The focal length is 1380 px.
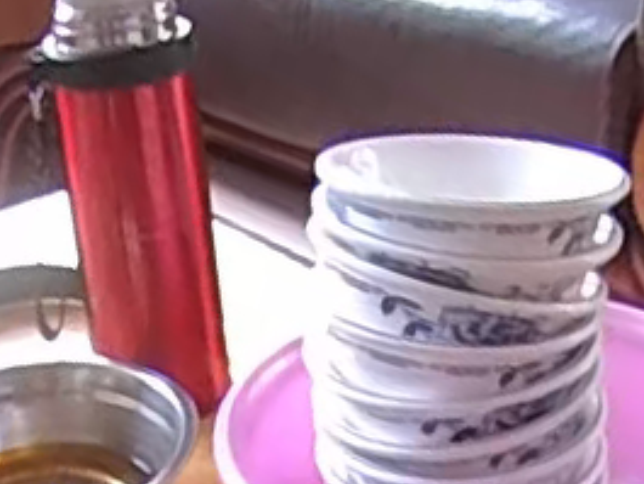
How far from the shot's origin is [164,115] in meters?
0.707

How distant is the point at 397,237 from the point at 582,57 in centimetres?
135.1

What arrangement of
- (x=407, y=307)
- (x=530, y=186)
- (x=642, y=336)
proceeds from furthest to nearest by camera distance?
(x=642, y=336), (x=530, y=186), (x=407, y=307)

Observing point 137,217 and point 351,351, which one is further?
point 137,217

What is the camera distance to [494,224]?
0.486 meters

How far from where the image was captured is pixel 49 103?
72.0 centimetres

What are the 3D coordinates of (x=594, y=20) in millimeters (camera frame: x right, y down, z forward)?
(327, -267, 1751)

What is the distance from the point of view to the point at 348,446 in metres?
0.539

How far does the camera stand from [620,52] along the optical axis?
1715 mm

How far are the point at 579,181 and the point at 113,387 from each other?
27.6 cm

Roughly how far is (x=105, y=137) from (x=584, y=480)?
29.1 cm

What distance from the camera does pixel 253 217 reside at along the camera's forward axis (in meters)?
2.666

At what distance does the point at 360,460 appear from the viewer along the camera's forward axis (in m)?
0.538

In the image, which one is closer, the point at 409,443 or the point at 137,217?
the point at 409,443

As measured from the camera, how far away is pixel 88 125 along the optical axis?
0.689 meters

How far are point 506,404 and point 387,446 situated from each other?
4.8 cm

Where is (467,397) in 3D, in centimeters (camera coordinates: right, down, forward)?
(5.2, 5.6, 50.7)

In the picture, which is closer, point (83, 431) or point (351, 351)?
point (351, 351)

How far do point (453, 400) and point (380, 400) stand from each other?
0.029 m

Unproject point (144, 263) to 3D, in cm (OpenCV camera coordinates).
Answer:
(-9.4, 1.1, 73.2)

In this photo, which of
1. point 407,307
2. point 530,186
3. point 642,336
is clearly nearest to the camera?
point 407,307

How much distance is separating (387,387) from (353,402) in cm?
2.0

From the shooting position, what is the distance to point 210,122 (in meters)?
2.648
